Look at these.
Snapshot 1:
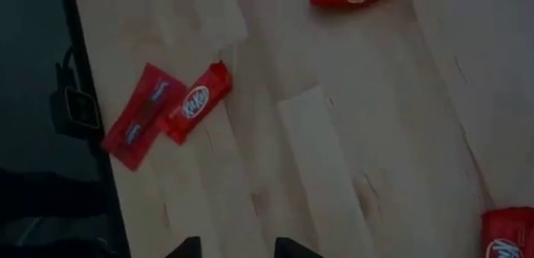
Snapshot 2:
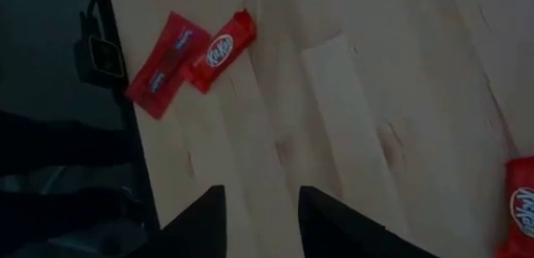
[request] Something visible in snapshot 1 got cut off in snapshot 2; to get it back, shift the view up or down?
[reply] up
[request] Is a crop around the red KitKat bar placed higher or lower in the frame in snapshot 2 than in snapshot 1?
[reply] higher
